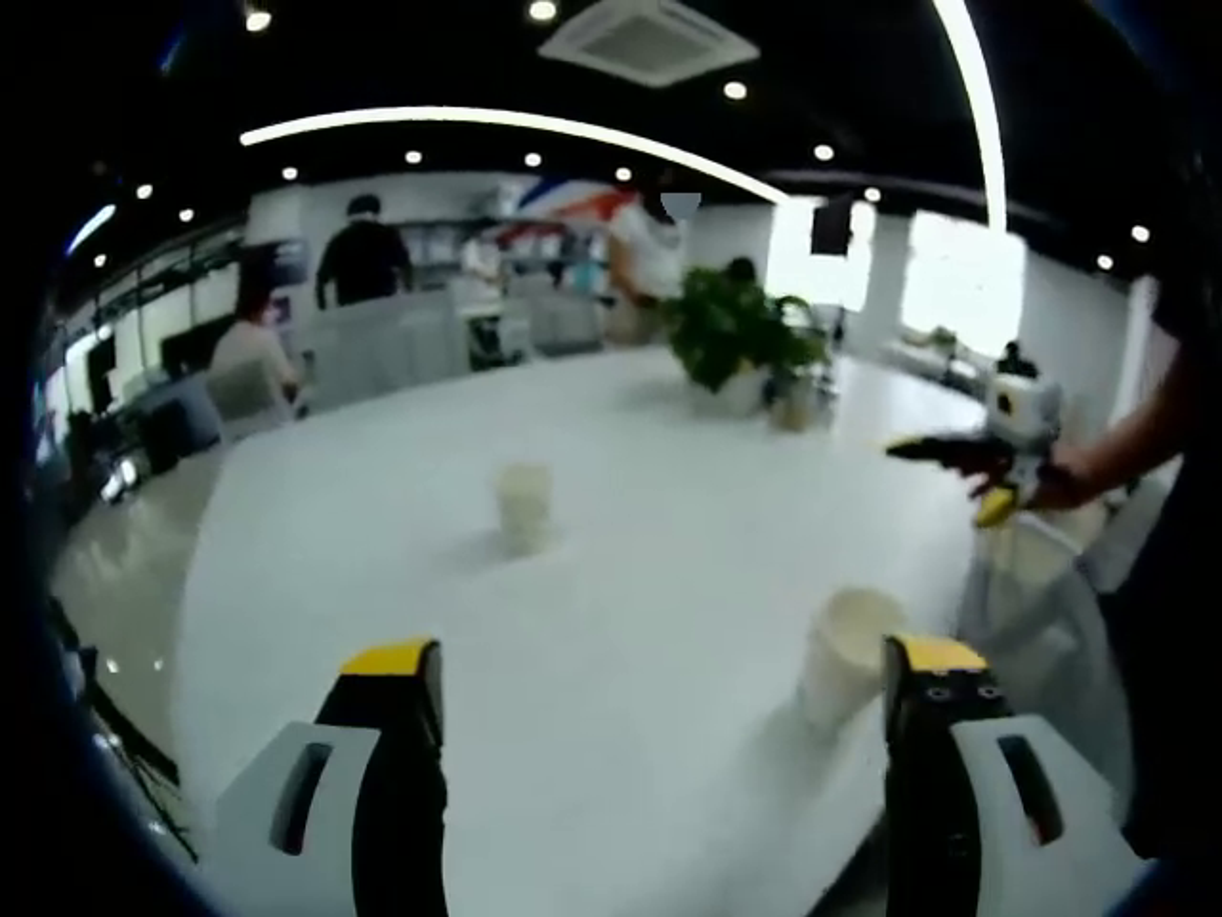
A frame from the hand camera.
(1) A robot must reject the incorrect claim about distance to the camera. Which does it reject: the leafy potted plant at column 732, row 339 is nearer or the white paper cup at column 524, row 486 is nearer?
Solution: the leafy potted plant is nearer
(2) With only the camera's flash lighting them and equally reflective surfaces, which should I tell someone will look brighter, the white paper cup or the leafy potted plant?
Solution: the white paper cup
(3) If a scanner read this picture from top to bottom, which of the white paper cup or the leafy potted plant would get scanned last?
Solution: the white paper cup
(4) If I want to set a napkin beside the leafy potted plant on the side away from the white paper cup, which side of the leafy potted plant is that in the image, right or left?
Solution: right
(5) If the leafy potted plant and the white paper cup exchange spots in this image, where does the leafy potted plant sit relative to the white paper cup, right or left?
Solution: left
